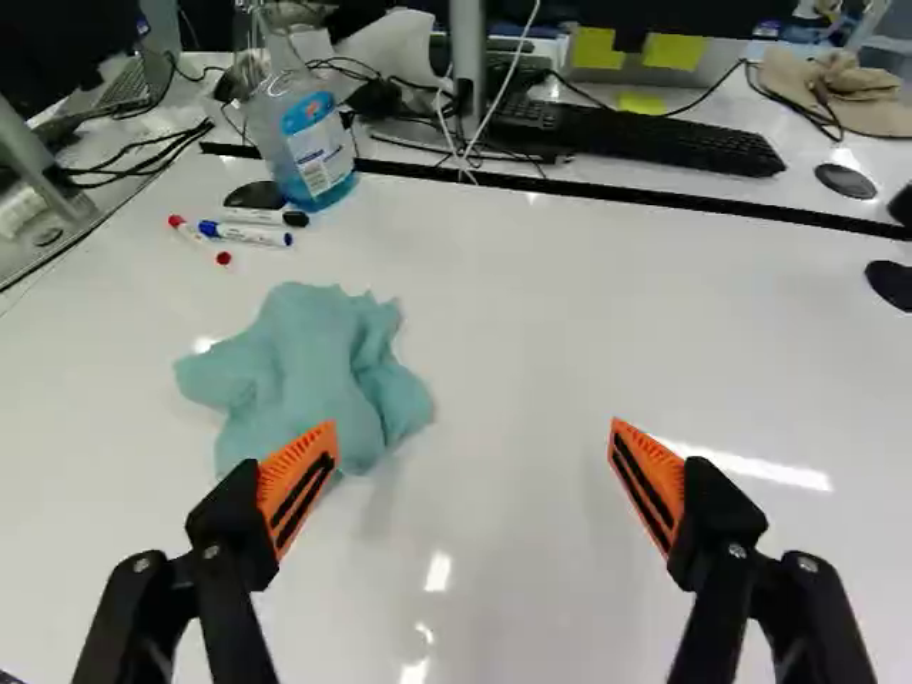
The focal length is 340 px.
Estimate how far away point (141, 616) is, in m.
0.087
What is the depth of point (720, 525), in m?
0.105
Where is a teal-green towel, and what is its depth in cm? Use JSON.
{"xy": [315, 362], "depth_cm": 25.0}
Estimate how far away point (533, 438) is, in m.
0.277
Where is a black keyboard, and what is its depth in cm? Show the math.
Position in the image: (580, 128)
Edge pixels: (491, 117), (778, 156)
Span in pixels = √((778 − 491)² + (156 − 117)²) = 290 px
True span ≈ 41.8 cm
Depth = focal length × true span / span in pixels = 340 × 41.8 / 290 = 49.0 cm
